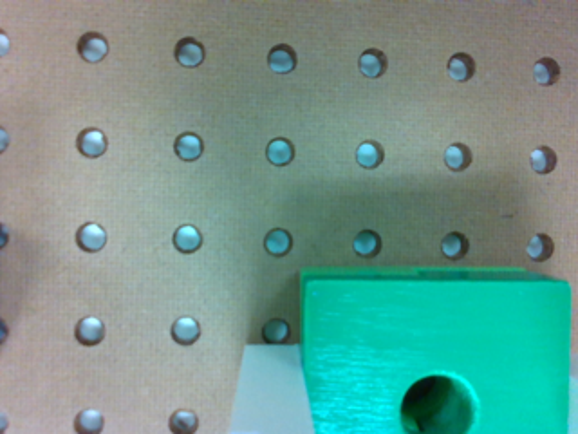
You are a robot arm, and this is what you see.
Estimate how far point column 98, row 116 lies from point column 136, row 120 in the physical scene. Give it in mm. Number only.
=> 10
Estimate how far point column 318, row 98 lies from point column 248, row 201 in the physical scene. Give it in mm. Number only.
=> 34
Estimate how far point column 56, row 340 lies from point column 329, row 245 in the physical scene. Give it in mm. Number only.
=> 76
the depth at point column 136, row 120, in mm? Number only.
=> 146
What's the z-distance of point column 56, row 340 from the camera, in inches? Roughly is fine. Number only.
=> 6
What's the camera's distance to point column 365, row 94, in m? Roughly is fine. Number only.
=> 0.15
